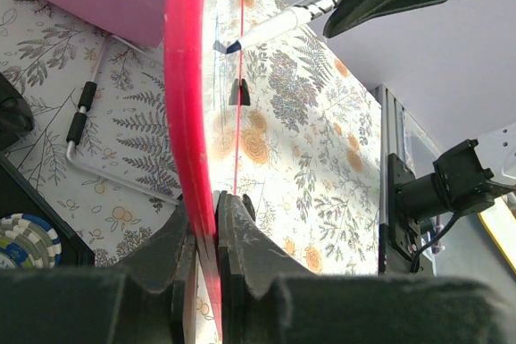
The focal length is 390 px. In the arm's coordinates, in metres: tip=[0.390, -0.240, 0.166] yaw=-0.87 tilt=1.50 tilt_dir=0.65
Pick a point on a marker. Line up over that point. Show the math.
Marker: at (318, 4)
Where the gripper would land: (75, 292)
Gap right in the picture ≈ 0.017 m
Gap up in the picture ≈ 0.081 m
Picture right, in the arm's axes = (cos(yaw), sin(yaw)) = (cos(-0.87), sin(-0.87)) = (0.645, -0.764)
Picture up, in the arm's axes = (-sin(yaw), cos(yaw)) = (0.764, 0.645)
Move = gap right * picture right + gap up * picture up = 0.017 * (0.645, -0.764) + 0.081 * (0.764, 0.645) = (0.073, 0.039) m
New position = tip + move = (0.390, -0.240) + (0.073, 0.039) = (0.463, -0.201) m
Length of the move = sqrt(0.073^2 + 0.039^2) = 0.083 m
Lined up before the move (within 0.02 m)? 0.083 >= 0.02, so no
